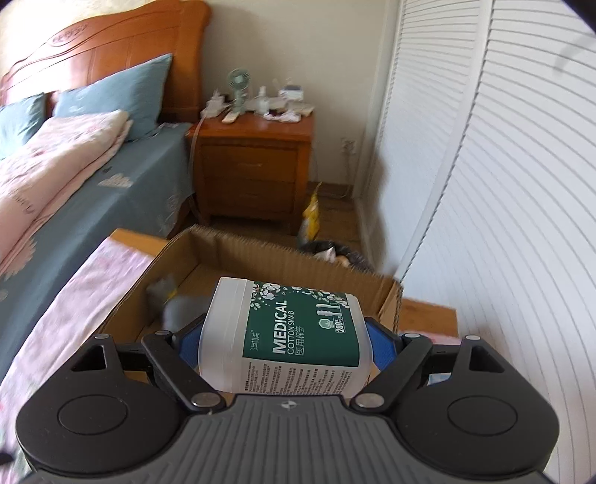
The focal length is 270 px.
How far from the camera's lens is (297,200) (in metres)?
1.129

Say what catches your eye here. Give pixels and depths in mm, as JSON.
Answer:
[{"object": "green label", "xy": [294, 335], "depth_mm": 115}, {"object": "wooden nightstand", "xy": [253, 164], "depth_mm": 1024}, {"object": "cardboard box", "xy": [298, 261], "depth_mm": 299}, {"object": "bed", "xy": [75, 175], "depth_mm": 666}]

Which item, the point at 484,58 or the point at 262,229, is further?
the point at 262,229

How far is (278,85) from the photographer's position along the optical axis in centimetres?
112.8

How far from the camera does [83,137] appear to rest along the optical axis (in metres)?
0.712

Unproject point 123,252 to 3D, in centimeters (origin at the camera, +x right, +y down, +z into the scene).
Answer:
(-25.8, -0.4, 37.7)

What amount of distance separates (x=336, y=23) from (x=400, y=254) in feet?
3.387

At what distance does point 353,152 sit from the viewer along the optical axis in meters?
1.345

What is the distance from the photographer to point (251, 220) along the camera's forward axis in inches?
50.68

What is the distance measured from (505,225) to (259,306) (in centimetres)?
41.9

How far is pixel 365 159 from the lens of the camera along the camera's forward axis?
1339 mm

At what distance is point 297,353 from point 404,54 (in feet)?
3.899

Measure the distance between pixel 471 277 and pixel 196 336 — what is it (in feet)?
1.605

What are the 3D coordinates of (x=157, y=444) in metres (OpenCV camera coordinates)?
(-0.026, 0.037, 0.040)

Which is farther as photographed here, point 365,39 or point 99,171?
point 365,39

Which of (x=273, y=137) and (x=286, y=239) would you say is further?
(x=286, y=239)

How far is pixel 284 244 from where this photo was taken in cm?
119.7

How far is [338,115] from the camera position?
3.990ft
